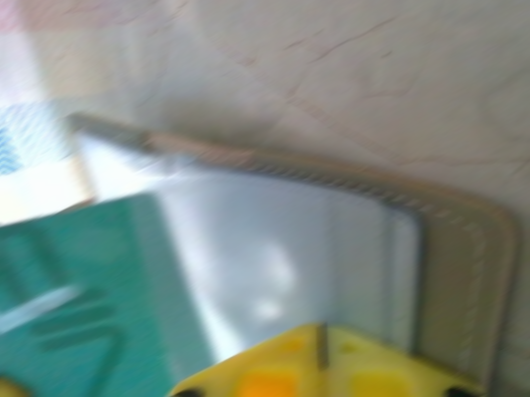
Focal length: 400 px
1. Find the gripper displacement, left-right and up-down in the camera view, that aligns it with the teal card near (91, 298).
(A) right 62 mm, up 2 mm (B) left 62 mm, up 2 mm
B
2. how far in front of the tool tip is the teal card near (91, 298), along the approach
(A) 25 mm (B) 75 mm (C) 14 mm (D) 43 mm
C
